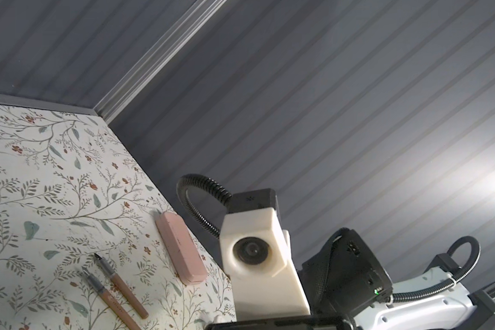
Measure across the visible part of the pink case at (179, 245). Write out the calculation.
True size ≈ 16.4 cm
Endpoints: (165, 212), (197, 283)
Apparent size = sqrt((197 - 165)^2 + (283 - 212)^2) = 78 px
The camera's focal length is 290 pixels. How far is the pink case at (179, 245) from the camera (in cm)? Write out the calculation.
Distance from the camera = focal length * true size / apparent size = 290 * 16.4 / 78 = 61.0 cm
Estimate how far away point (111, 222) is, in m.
0.518
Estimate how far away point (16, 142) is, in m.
0.444
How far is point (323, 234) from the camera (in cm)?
78.9
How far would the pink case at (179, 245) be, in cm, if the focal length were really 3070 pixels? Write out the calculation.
Distance from the camera = focal length * true size / apparent size = 3070 * 16.4 / 78 = 645.5 cm
